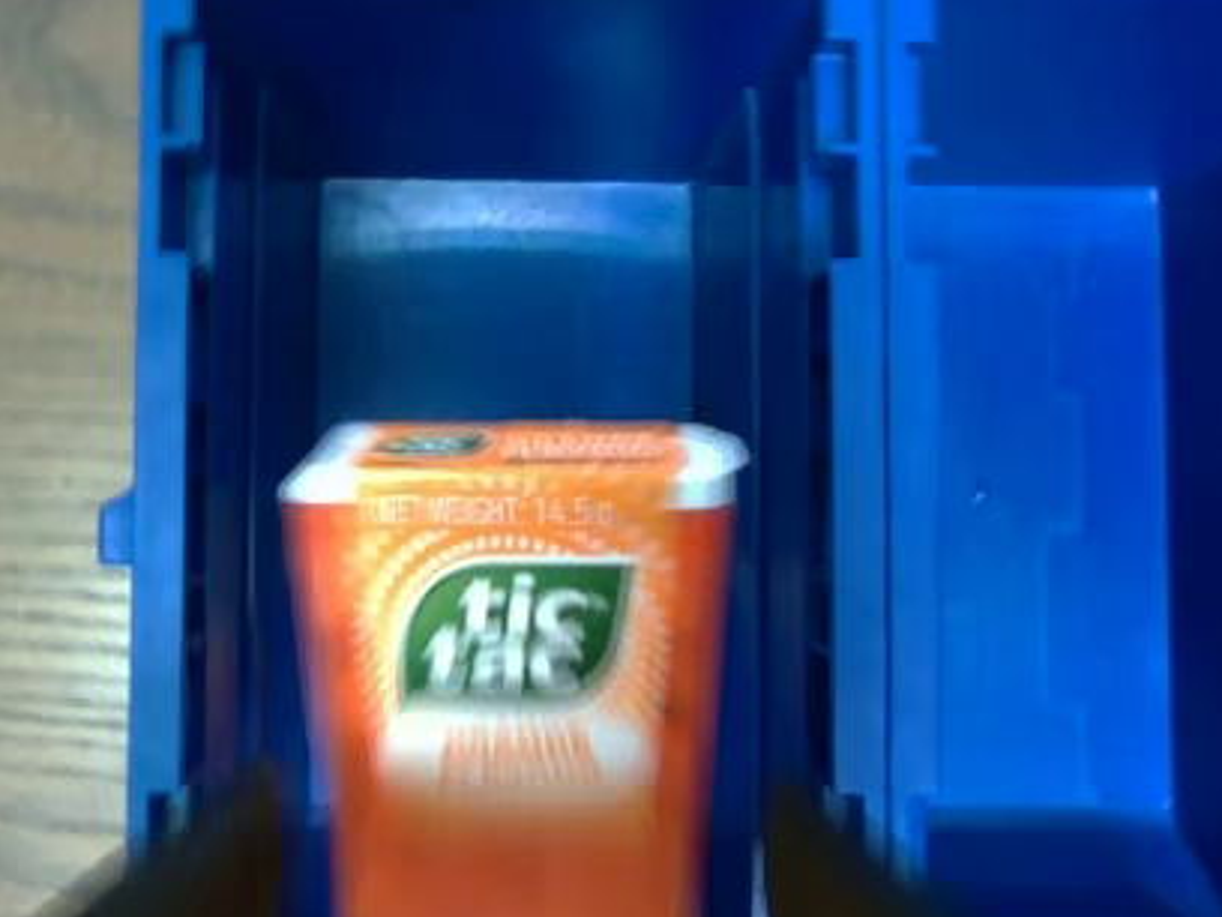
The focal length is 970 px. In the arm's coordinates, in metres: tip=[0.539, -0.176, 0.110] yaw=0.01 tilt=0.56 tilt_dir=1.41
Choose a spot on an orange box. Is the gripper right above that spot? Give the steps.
Orange box: at (507, 675)
Spot straight below the gripper: (502, 823)
Error right in the picture ≈ 0.000 m
Error up in the picture ≈ 0.015 m
Picture right, in the arm's axes = (cos(yaw), sin(yaw)) = (cos(0.01), sin(0.01)) = (1.000, 0.010)
Picture up, in the arm's axes = (-sin(yaw), cos(yaw)) = (-0.010, 1.000)
Move = error right · picture right + error up · picture up = 0.000 · (1.000, 0.010) + 0.015 · (-0.010, 1.000) = (0.000, 0.015) m
New position = tip + move = (0.539, -0.176) + (0.000, 0.015) = (0.539, -0.161) m
Length of the move = √(0.000² + 0.015²) = 0.015 m
Lined up (within 0.02 m)? 0.015 < 0.02, so yes
